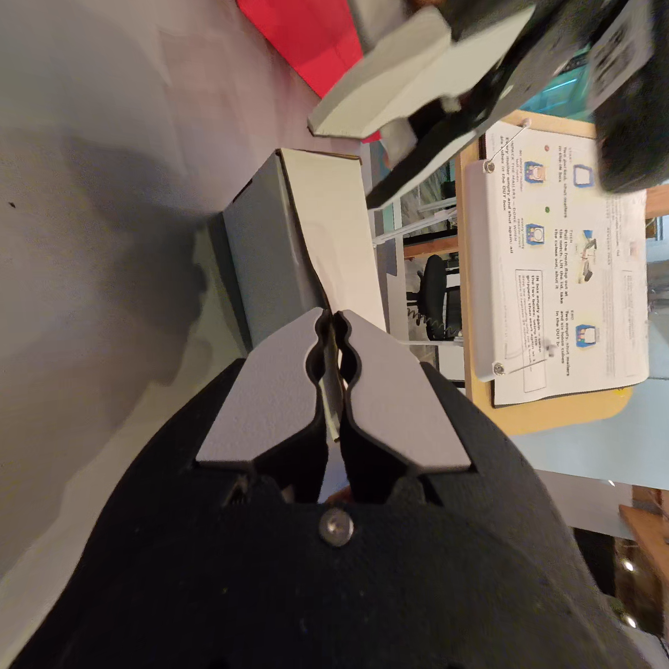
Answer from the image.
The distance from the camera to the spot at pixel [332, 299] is 0.140 m.
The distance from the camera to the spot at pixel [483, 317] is 0.271 m.
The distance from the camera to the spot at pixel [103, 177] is 0.148 m.
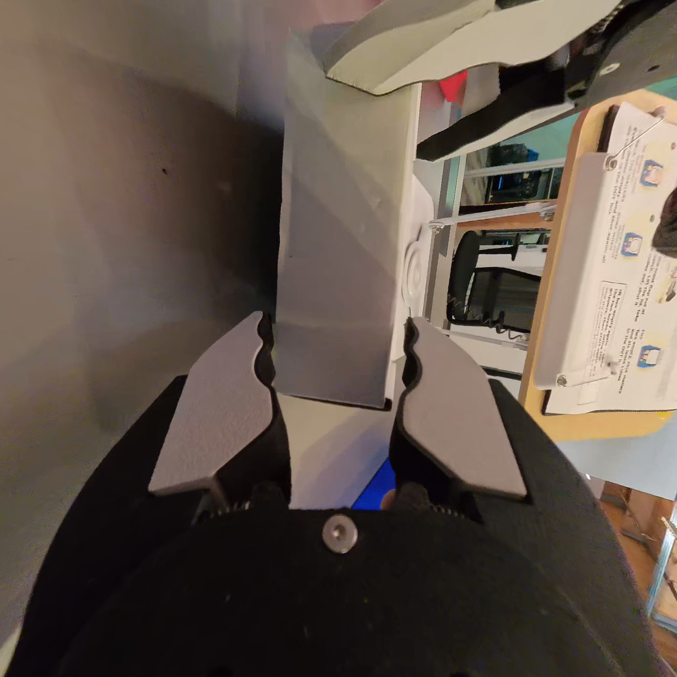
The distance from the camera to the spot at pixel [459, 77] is 0.358 m.
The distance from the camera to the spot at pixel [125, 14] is 0.094 m.
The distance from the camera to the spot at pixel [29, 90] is 0.079 m.
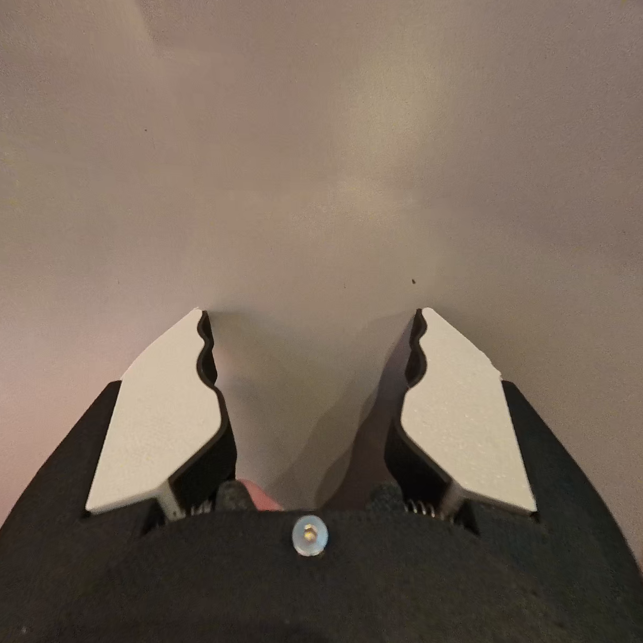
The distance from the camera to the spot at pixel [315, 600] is 0.041 m.
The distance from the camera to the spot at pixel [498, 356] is 0.143 m.
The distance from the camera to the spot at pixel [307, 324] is 0.141 m.
